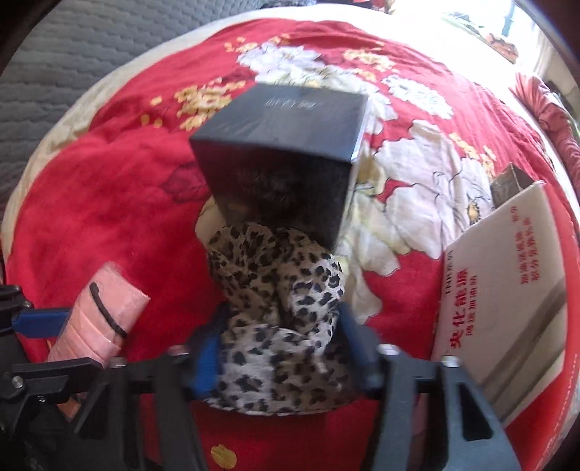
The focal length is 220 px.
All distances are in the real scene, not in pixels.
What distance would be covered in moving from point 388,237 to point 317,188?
0.066 meters

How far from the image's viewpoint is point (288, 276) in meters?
0.091

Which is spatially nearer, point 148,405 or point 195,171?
point 148,405

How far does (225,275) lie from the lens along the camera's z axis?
0.097 metres

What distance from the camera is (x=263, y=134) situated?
3.16 inches

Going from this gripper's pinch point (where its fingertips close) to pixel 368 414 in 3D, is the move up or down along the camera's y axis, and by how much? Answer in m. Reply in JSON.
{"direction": "down", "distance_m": 0.051}

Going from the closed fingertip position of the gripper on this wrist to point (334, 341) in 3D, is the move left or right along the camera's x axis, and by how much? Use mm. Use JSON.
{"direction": "right", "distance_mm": 19}

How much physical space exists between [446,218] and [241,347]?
0.150 m

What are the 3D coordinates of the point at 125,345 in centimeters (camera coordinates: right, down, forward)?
(-10.0, 6.1, 10.4)

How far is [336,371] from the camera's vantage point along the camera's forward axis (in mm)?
76

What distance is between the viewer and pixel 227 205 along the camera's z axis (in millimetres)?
119

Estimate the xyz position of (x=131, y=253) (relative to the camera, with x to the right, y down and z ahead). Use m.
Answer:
(-0.109, 0.004, 0.131)

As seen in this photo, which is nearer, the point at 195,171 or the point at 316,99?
the point at 316,99

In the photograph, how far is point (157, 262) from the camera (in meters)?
0.129

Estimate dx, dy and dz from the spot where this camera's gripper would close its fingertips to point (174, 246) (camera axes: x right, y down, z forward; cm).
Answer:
(-7.3, -3.8, 0.4)

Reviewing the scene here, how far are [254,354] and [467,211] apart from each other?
17.6 centimetres

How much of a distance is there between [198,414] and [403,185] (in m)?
0.196

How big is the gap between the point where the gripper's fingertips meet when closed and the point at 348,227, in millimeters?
62

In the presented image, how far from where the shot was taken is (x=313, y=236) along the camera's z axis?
0.113 m

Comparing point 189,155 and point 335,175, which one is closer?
point 335,175

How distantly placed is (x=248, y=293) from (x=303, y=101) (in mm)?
95

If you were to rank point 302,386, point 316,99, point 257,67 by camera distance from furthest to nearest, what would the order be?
point 257,67, point 316,99, point 302,386

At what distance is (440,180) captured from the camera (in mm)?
139

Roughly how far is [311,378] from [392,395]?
0.033 meters

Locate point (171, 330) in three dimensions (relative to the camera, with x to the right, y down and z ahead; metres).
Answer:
(-0.067, 0.048, 0.112)

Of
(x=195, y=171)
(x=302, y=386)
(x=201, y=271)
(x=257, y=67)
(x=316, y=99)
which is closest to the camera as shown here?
(x=302, y=386)

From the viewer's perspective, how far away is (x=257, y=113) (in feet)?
0.297
